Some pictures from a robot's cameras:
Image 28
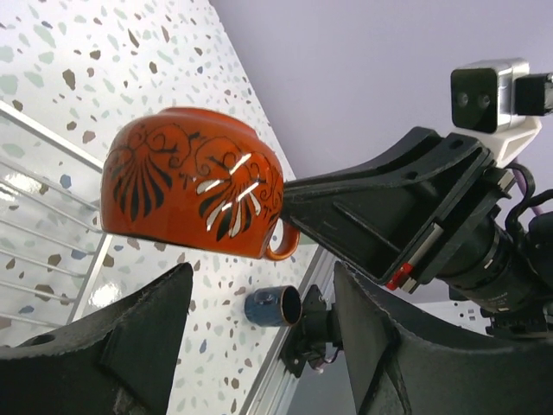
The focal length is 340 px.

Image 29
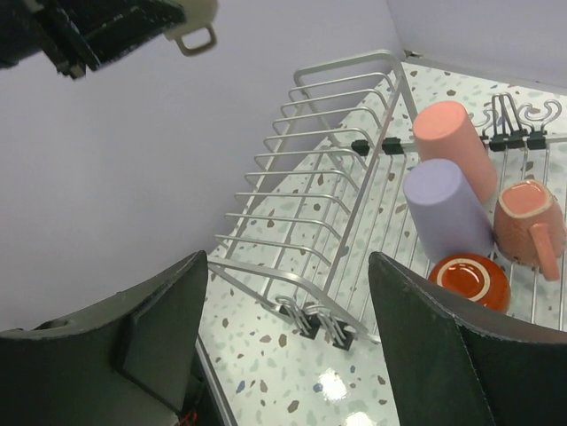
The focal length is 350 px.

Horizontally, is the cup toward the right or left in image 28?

left

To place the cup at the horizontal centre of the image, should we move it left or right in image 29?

left

